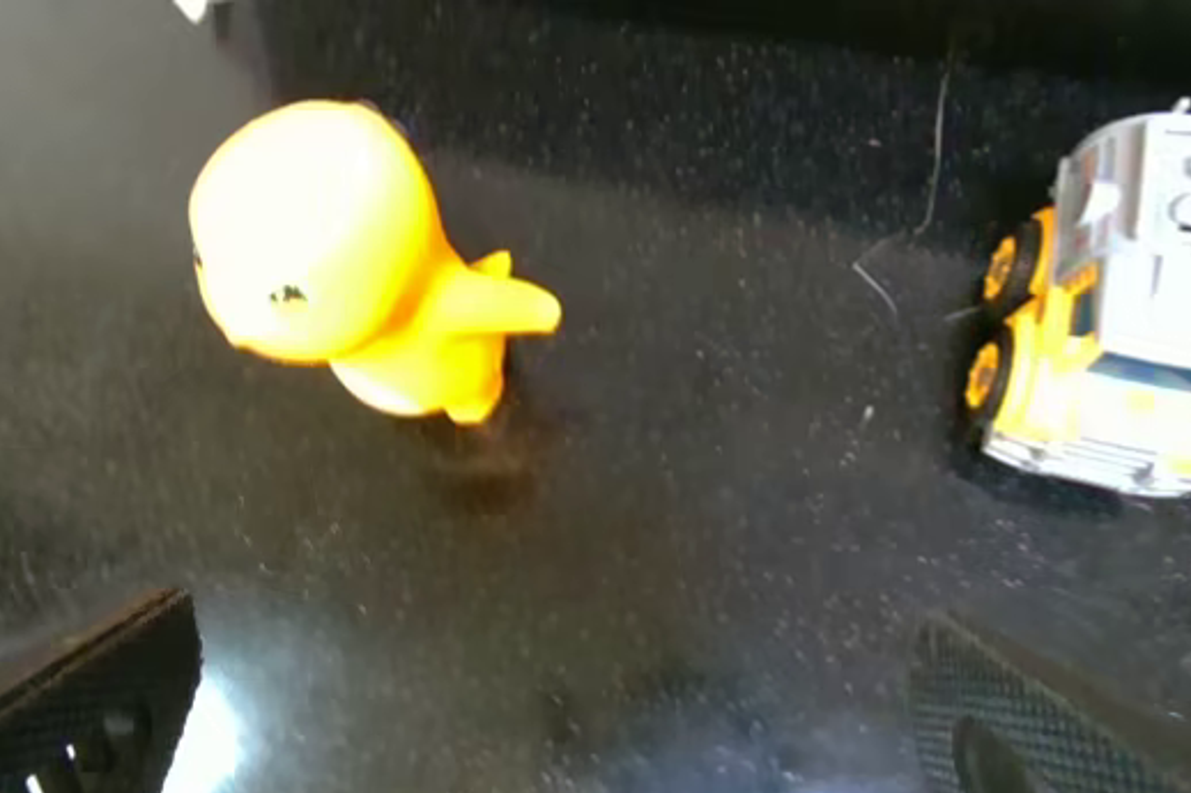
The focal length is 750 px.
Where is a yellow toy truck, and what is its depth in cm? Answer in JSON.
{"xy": [1125, 322], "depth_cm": 19.7}
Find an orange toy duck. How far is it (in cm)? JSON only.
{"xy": [346, 253], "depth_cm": 18.3}
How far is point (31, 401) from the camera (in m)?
0.34
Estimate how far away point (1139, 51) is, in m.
0.30
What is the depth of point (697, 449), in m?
0.28
